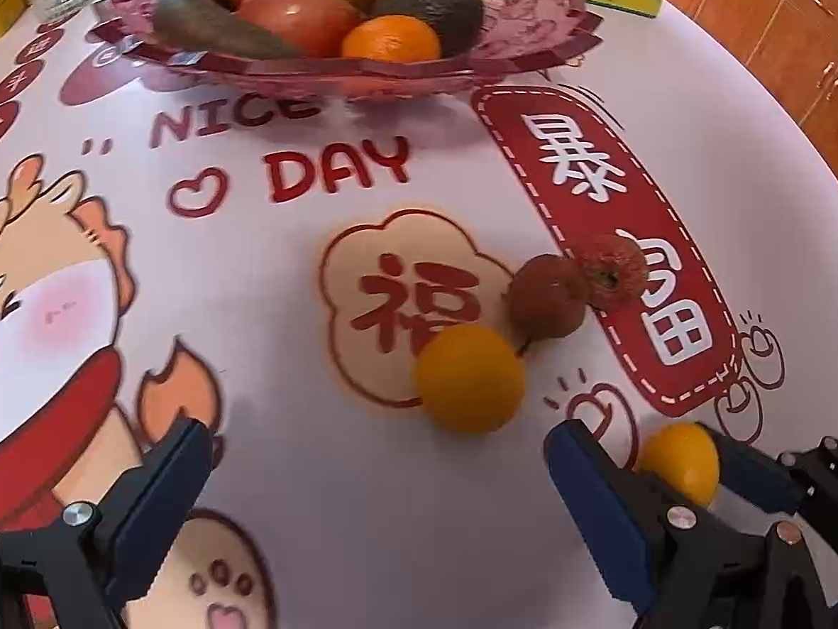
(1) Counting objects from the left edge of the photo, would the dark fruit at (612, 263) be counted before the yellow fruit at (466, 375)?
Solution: no
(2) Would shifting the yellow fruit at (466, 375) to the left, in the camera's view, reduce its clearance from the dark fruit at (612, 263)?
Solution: no
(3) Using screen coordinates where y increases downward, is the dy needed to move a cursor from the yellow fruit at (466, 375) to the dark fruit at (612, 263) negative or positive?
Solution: negative
